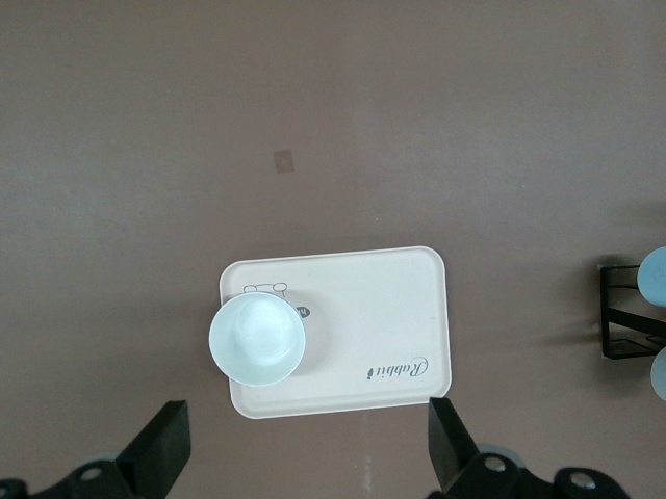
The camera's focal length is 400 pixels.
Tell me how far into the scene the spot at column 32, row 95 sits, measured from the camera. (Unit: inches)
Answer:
Estimated at 20.8 in.
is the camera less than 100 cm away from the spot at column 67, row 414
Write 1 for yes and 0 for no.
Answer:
1
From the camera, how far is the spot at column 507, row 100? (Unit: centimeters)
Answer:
54.7 cm, roughly.
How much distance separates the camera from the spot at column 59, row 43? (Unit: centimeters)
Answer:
Approximately 52.6 cm.
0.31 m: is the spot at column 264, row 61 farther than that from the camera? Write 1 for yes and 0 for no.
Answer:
1
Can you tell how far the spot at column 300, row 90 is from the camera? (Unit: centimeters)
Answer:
It's roughly 53.8 cm from the lens.
